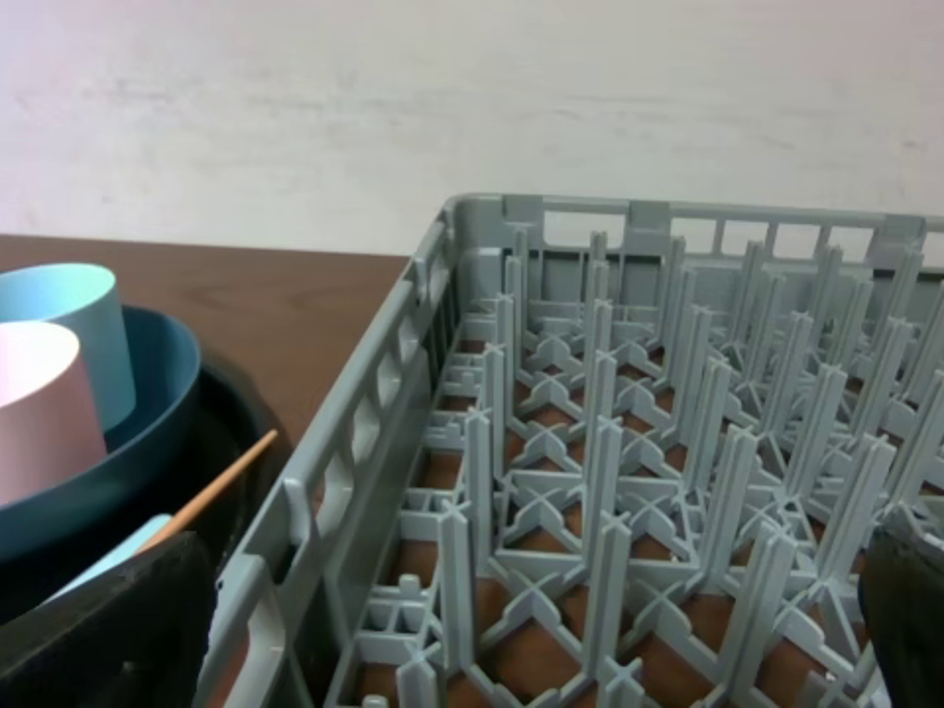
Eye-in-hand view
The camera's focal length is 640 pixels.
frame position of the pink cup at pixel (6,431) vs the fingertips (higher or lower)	Higher.
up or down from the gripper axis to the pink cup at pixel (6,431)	Down.
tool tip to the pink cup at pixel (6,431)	26.7 centimetres.
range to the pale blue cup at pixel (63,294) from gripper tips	38.3 centimetres.
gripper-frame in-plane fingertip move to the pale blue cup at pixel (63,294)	Left 27.1 centimetres and down 4.8 centimetres.
